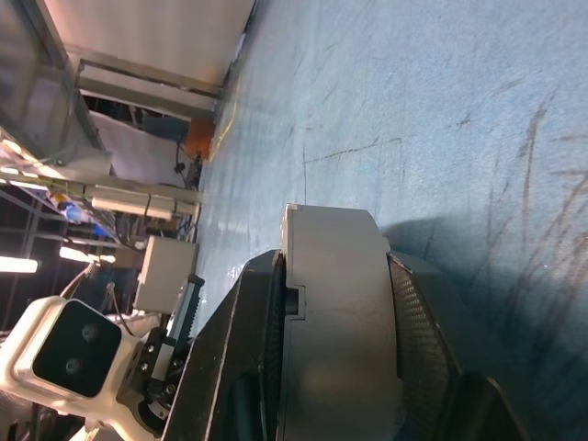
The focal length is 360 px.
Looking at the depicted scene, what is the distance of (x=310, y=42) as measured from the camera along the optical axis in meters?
0.293

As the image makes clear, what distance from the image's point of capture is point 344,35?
0.744 feet

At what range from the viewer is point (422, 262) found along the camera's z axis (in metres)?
0.084

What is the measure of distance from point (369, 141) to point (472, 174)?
0.230 ft

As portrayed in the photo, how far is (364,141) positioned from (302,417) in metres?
0.133

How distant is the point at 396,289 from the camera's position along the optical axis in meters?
0.082

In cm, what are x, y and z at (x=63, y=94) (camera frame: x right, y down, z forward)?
(-64.5, -36.6, 100.1)

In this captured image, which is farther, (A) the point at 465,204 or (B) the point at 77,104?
(B) the point at 77,104

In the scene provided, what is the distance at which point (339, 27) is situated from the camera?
239 mm

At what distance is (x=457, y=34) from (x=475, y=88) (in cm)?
2.7

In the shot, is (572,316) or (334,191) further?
(334,191)

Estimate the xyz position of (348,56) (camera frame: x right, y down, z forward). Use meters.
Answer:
(0.034, -0.100, 0.213)

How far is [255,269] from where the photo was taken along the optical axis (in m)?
0.081

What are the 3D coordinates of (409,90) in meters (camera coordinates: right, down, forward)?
(0.048, -0.054, 0.147)

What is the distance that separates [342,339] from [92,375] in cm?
17.3

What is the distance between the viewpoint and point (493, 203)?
98 millimetres

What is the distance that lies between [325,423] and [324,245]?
0.131ft

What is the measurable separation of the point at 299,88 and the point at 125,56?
870 millimetres

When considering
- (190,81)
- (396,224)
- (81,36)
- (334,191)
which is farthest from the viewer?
(190,81)

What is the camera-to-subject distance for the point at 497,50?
10.7 cm

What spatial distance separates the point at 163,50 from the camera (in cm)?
91.9

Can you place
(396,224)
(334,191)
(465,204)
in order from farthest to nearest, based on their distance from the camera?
1. (334,191)
2. (396,224)
3. (465,204)

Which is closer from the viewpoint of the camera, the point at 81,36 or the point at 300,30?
the point at 300,30
